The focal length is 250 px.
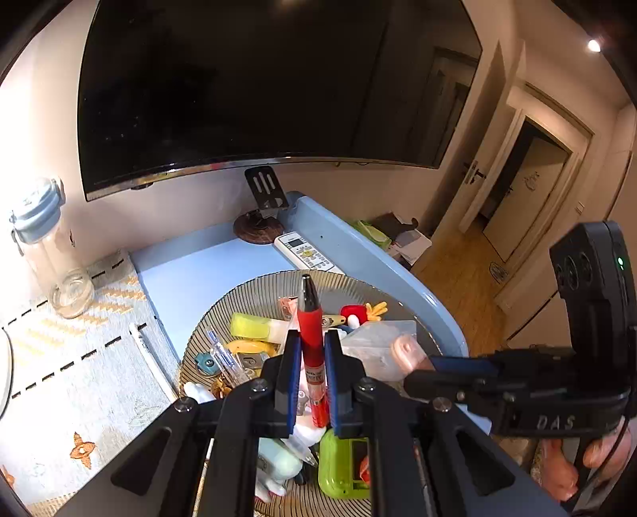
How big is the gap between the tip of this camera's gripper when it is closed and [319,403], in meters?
0.05

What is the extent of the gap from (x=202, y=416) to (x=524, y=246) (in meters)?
3.30

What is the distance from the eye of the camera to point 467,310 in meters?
1.58

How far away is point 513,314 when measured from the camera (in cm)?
156.1

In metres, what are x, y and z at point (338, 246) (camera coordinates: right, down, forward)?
(0.041, -0.042, 0.406)

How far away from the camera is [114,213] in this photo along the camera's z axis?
25.4 cm

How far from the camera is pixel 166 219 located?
332 millimetres

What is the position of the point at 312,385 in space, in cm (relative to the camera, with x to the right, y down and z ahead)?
(-0.1, 6.3, 12.5)

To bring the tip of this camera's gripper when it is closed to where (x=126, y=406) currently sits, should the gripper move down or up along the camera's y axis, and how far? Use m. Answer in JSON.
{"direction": "down", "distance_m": 0.106}

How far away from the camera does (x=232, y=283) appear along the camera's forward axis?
1.124 feet

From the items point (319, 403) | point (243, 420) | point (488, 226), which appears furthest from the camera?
point (488, 226)

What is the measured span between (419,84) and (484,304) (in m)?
1.92

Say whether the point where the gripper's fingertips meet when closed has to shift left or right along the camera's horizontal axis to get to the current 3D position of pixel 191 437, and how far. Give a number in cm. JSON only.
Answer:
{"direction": "left", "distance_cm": 3.6}

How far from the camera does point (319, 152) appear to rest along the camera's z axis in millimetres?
338

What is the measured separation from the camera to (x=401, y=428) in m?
0.06

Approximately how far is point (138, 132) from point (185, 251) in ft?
0.75

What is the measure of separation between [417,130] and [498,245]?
9.870 ft

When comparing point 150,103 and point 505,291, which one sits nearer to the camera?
point 150,103

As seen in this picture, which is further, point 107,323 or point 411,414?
point 107,323

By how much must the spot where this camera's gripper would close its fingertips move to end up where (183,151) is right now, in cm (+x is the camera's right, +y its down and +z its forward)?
(-12.9, -15.4, 6.8)

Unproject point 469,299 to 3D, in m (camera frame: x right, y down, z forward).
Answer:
(1.251, 0.224, 1.685)

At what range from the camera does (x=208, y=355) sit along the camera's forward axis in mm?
194

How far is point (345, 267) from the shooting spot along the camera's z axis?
1.344 feet

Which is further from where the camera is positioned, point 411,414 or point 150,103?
point 150,103

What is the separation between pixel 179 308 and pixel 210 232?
0.16 m

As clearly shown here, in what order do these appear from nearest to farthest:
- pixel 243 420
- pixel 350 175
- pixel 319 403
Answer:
pixel 243 420 < pixel 319 403 < pixel 350 175

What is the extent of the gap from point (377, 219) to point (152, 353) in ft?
2.77
